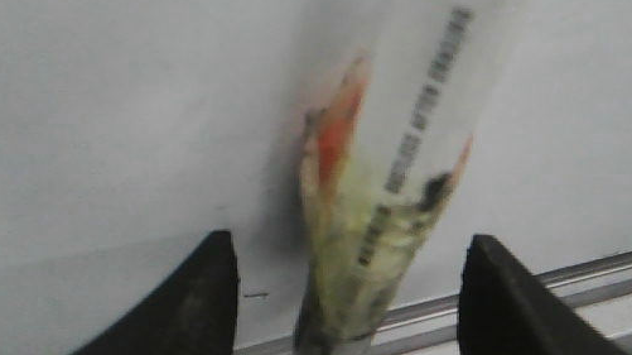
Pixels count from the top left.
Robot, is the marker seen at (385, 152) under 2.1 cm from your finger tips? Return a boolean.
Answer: false
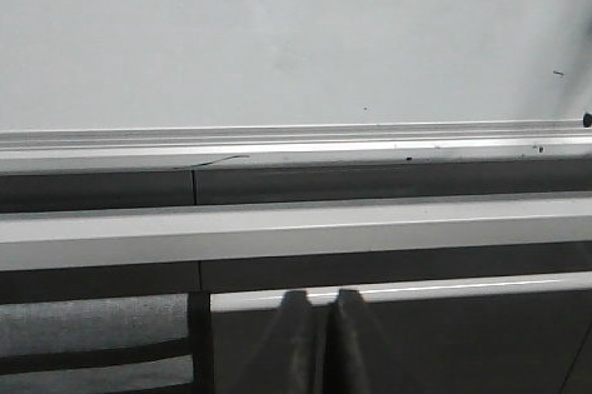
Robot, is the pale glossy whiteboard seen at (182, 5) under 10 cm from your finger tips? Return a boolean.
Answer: false
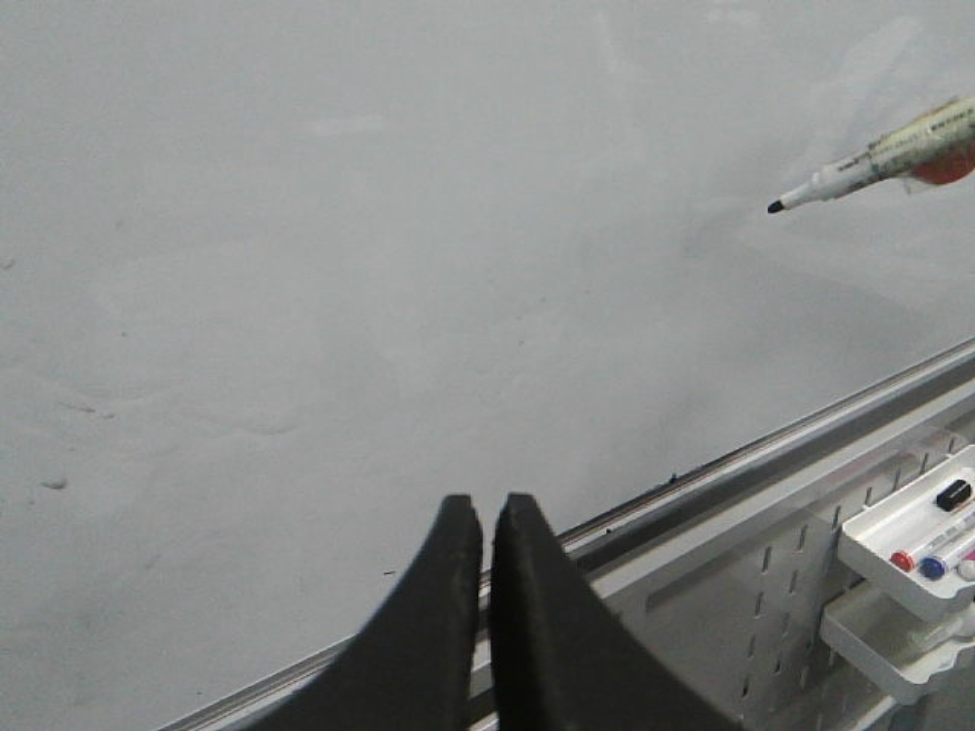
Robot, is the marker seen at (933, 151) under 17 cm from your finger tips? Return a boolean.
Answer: false
